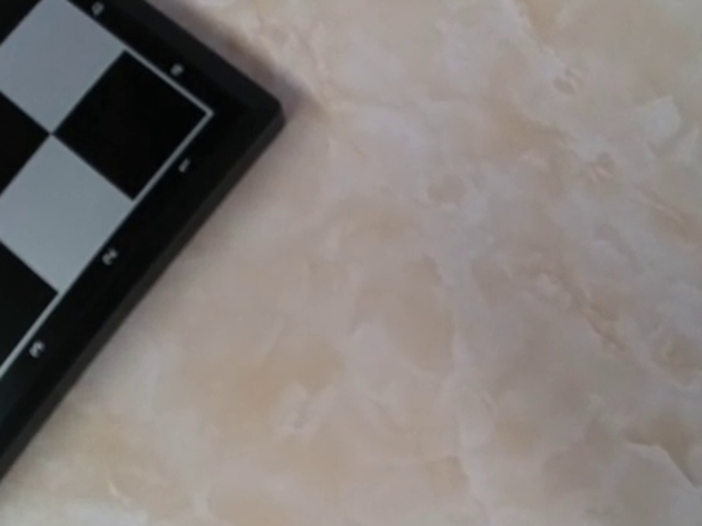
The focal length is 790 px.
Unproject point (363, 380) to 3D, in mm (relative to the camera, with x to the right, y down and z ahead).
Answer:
(3, 33, 219)

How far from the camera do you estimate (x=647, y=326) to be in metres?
0.223

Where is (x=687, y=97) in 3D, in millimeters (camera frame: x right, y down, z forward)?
(106, -52, 234)

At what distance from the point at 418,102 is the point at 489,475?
11.1cm

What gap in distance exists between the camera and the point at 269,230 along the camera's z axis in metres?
0.225

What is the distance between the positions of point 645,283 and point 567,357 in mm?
33

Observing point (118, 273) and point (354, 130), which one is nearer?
point (118, 273)

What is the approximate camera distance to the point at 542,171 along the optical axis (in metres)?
0.229

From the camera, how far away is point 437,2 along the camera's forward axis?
0.777 feet

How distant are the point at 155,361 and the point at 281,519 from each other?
0.057m

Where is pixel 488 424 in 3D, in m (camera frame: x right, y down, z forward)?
(0.039, 0.046, 0.218)

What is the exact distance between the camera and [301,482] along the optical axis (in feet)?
0.704

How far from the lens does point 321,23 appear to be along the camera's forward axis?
0.235 metres

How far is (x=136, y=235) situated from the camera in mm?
208

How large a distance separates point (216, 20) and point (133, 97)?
0.132 ft

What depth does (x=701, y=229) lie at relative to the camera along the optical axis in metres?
0.228

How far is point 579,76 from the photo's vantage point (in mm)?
234

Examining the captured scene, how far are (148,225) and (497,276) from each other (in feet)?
0.324

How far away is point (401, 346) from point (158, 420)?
0.236 feet

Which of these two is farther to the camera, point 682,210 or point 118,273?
point 682,210
